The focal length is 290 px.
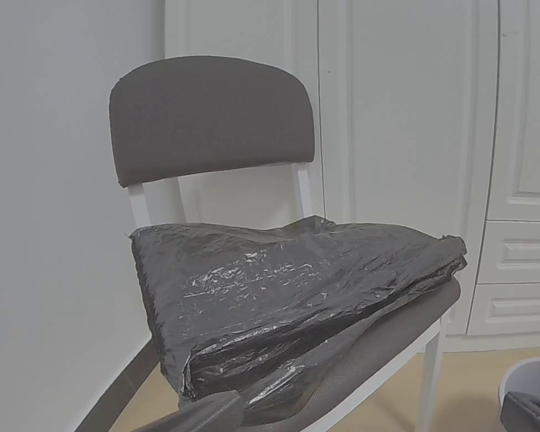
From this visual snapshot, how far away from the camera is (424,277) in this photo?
0.287 meters

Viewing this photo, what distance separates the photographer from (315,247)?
15.23 inches

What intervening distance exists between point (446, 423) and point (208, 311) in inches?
24.90

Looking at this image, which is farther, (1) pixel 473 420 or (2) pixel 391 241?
(1) pixel 473 420

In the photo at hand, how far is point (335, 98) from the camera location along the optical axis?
616 mm

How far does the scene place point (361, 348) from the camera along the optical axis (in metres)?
0.260

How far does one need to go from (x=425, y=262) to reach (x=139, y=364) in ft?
3.014

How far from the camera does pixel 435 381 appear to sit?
0.411 meters

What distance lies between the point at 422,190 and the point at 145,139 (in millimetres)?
567

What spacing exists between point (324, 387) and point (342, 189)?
20.19 inches

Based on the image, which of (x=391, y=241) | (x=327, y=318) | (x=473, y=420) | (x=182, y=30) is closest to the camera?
(x=327, y=318)

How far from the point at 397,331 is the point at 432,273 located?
83 millimetres

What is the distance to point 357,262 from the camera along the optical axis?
1.165 feet

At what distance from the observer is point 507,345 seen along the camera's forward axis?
61.6 cm

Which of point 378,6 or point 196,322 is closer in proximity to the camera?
point 196,322

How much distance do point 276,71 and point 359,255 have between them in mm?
417

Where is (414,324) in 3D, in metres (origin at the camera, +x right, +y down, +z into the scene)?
(0.165, 0.129, 0.292)

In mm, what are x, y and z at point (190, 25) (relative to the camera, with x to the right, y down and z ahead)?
(-226, -473, 686)

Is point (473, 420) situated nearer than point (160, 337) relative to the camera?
No

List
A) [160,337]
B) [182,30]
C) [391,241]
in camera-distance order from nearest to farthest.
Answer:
[160,337], [391,241], [182,30]

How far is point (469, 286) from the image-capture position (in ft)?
2.016

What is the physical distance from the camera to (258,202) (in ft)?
2.442

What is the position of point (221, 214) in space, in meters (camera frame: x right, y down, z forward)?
(-0.128, -0.006, 0.793)
